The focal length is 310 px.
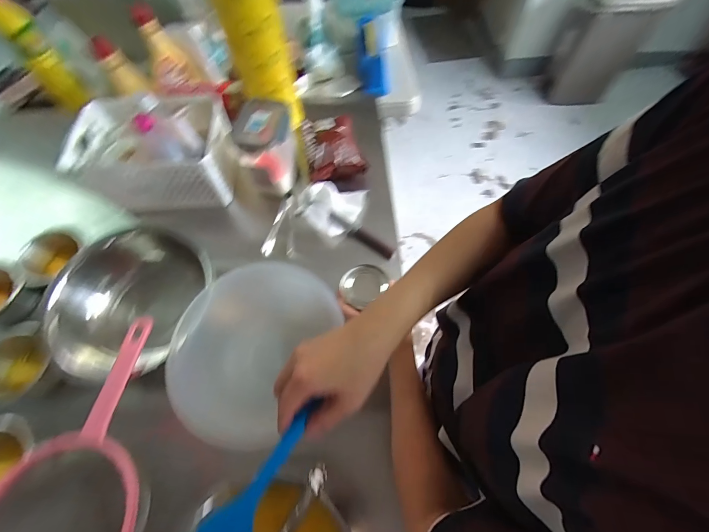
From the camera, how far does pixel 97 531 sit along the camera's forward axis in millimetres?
433

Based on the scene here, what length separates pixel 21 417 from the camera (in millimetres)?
445

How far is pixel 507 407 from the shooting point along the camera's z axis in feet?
0.756

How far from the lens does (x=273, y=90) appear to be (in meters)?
0.676

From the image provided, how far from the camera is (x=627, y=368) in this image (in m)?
0.163

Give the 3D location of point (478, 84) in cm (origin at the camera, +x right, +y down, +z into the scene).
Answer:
(77.4, -113.0, 193.3)

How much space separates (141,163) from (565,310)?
2.190 ft

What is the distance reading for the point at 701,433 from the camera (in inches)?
5.25

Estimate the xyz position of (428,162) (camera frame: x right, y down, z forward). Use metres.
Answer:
(0.393, -0.551, 1.659)

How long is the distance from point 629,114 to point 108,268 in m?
2.489

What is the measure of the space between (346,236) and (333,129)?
24.5 centimetres

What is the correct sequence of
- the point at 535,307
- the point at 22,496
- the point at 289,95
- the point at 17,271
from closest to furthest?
1. the point at 535,307
2. the point at 22,496
3. the point at 17,271
4. the point at 289,95

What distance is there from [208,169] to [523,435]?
601mm

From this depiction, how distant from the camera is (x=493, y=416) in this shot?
243mm

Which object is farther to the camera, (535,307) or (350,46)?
(350,46)

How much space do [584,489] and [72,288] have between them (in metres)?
0.647

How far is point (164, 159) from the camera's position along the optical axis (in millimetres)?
555

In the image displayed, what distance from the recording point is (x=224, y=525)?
0.246 m

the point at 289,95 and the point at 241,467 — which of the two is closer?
the point at 241,467

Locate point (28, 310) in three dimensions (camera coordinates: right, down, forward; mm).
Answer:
(-630, 86, 601)

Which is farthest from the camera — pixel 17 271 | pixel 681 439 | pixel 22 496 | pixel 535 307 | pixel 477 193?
pixel 477 193

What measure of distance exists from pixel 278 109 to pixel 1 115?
878 mm
